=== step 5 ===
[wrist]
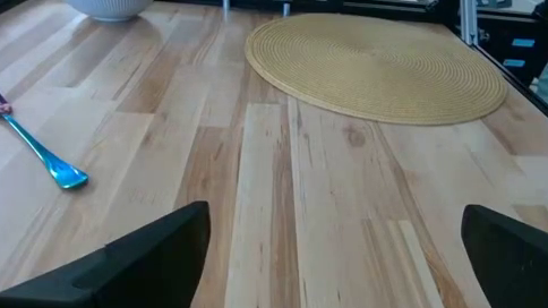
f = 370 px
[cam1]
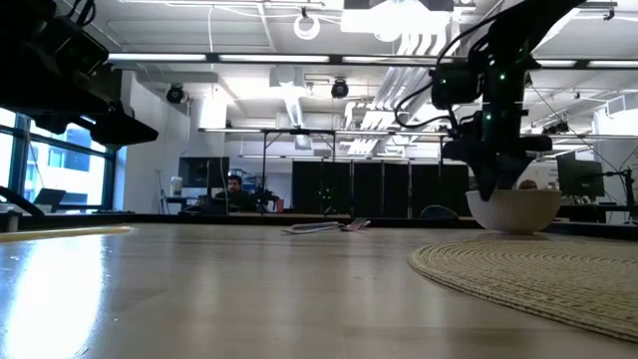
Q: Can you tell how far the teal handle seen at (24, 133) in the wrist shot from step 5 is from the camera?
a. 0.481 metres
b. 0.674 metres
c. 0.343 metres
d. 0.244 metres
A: c.
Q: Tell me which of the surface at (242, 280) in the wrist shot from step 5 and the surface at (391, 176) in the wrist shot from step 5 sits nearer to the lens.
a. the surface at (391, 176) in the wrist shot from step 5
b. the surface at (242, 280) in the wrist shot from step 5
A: b.
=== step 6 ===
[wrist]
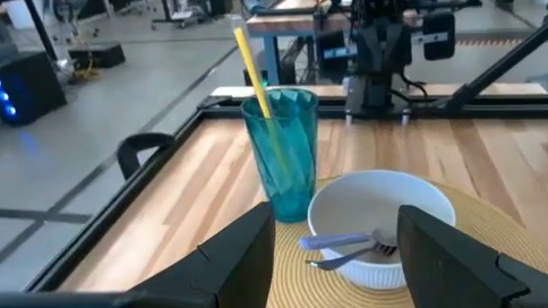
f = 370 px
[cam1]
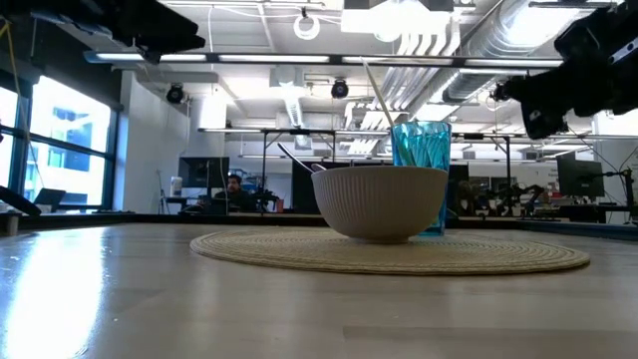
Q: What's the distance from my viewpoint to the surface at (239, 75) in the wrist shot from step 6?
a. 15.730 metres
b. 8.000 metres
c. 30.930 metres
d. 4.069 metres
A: d.
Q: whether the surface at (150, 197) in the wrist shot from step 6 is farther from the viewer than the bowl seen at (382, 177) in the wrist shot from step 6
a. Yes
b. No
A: a.
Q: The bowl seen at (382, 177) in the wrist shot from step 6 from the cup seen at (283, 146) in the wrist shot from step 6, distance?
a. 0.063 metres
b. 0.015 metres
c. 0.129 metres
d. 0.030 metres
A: c.
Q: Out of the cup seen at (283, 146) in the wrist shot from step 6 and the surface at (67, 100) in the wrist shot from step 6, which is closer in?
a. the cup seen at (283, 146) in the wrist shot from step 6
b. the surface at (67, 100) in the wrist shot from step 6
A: a.
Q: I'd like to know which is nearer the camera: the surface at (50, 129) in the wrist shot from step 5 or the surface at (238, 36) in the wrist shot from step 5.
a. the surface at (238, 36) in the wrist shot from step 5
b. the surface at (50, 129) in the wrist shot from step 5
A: b.
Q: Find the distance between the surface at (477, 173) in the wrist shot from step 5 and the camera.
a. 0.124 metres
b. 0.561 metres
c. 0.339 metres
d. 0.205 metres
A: c.
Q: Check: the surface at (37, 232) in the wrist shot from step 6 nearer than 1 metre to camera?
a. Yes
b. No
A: b.
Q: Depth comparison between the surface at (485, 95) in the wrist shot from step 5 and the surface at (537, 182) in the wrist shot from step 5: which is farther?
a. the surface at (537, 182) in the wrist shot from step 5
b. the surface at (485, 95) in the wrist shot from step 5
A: b.
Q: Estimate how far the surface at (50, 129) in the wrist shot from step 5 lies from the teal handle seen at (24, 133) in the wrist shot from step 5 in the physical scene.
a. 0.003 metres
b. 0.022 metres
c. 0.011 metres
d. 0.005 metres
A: b.
